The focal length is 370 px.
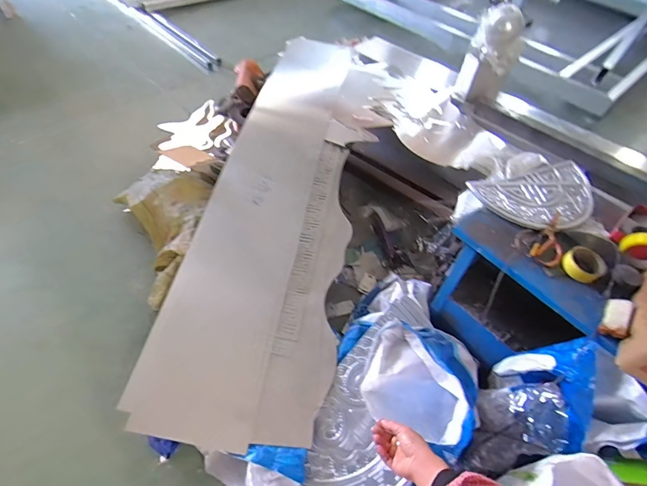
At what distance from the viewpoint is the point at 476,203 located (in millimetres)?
1100

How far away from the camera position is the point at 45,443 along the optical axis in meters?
1.144

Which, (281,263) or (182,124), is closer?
(281,263)

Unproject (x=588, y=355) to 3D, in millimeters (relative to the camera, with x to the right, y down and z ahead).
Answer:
(647, 275, 911)

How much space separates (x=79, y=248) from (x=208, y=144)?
33.51 inches

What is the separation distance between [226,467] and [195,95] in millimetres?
2121

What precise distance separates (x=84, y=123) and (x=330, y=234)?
5.556ft

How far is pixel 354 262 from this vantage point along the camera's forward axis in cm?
169.1

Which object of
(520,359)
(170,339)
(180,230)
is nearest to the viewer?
(520,359)

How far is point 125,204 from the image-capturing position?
1665mm

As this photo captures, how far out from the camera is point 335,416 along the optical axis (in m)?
1.202

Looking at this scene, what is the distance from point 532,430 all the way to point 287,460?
0.681m

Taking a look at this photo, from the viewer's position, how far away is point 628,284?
2.907ft

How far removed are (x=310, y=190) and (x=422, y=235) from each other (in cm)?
57.0

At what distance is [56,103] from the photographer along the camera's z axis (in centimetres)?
226.5

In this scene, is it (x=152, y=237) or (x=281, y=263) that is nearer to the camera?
(x=281, y=263)

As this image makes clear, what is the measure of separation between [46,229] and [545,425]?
2238 mm

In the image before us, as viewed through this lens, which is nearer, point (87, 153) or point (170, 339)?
point (170, 339)

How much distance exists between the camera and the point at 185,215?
157.2 centimetres

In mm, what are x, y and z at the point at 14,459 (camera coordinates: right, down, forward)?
(-914, 638, 1105)

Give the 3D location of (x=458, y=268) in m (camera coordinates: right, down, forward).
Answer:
(0.430, 0.082, 1.186)

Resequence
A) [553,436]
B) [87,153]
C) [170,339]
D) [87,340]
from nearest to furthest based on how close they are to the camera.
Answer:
[553,436] < [170,339] < [87,340] < [87,153]

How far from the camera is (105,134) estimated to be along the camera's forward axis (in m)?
2.156
